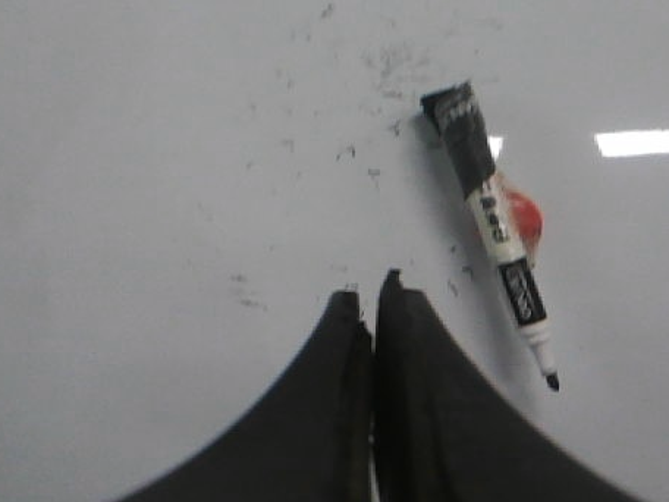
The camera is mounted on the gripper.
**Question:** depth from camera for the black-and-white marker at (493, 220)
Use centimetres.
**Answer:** 29.5

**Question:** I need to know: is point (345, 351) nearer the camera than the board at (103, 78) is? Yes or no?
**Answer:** yes

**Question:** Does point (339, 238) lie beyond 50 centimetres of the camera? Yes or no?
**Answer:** no

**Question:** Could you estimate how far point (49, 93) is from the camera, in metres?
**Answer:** 0.342

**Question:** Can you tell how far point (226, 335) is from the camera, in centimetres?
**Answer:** 33.4

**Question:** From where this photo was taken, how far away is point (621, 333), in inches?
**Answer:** 12.4

